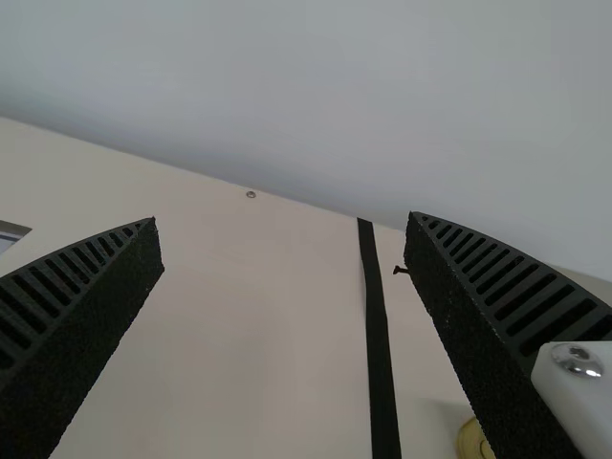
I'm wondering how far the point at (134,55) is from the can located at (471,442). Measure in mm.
599 millimetres.
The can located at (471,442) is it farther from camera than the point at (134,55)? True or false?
False.
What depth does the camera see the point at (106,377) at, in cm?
28.2 centimetres.
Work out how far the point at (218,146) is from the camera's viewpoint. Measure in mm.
576 millimetres.
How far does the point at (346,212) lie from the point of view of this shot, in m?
0.614 metres.
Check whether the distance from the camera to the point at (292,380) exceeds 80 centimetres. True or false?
False.
